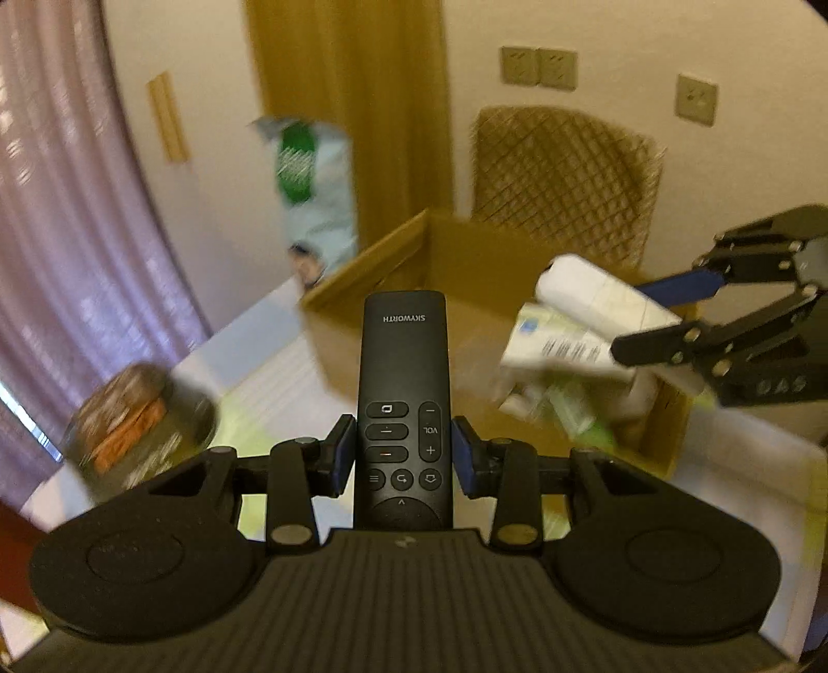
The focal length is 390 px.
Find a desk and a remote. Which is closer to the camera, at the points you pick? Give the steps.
Desk: pixel (275, 383), depth ≈ 44.3 cm
Remote: pixel (404, 409), depth ≈ 15.3 cm
Compare the depths: 15.3 < 44.3
Answer: remote
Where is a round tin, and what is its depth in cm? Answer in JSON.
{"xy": [140, 420], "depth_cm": 31.0}
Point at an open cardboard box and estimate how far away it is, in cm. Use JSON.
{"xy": [466, 269], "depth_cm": 47.4}
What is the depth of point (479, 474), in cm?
10.3
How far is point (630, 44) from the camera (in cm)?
48.2
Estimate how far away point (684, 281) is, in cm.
16.8
